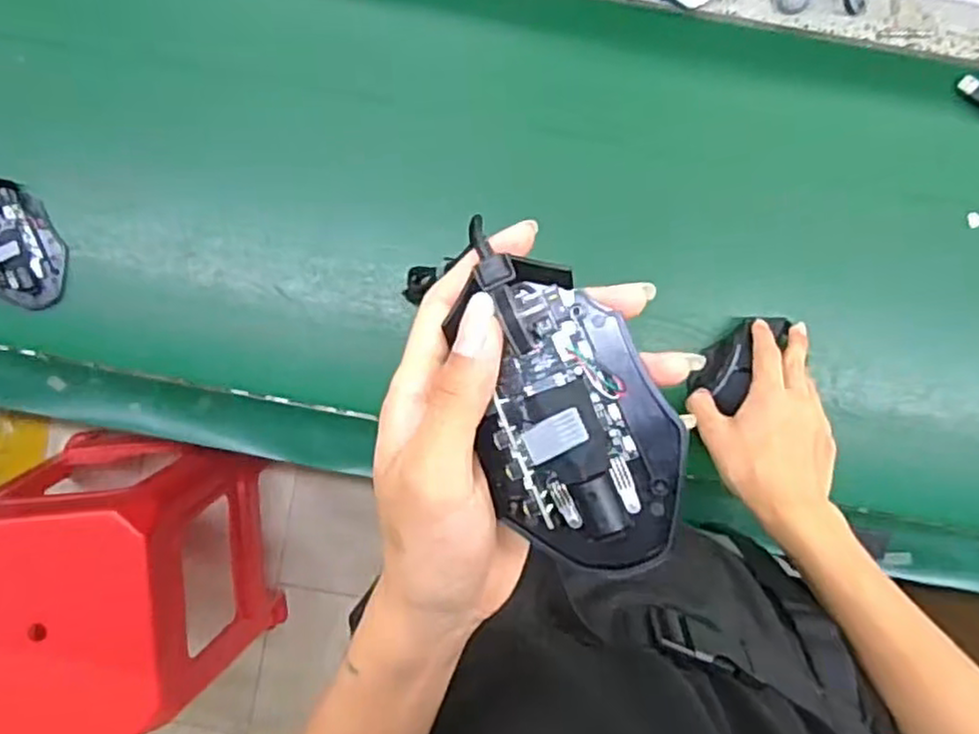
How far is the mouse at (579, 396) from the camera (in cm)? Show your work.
Endpoints: (478, 217), (595, 571)
Physical size ≈ 13.4 cm
Size in pixels = √((595 − 478)² + (571 − 217)²) = 373 px
Focal length ≈ 700 px
Distance from the camera = focal length × physical size ÷ size in pixels = 700 × 13.4 ÷ 373 = 25.1 cm
